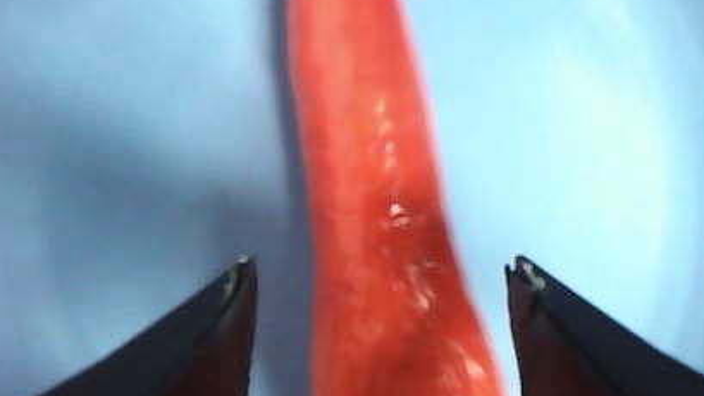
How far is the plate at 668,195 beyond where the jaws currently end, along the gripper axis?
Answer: Approximately 9 cm.
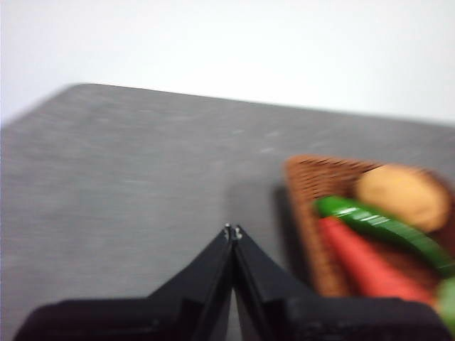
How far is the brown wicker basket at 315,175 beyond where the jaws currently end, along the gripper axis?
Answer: Approximately 25 cm.
